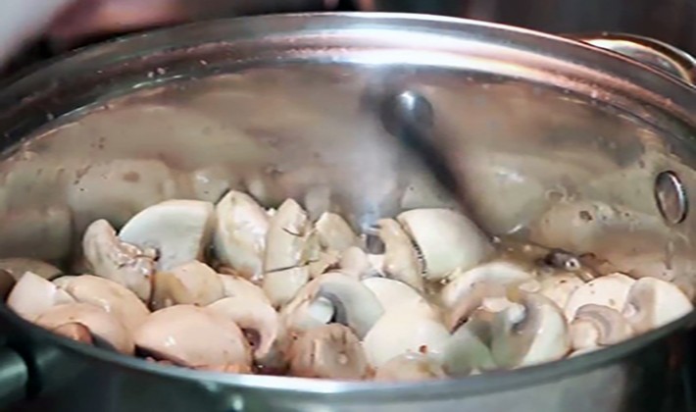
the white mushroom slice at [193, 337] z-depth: 56cm
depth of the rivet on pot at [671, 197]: 64cm
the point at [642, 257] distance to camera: 66cm
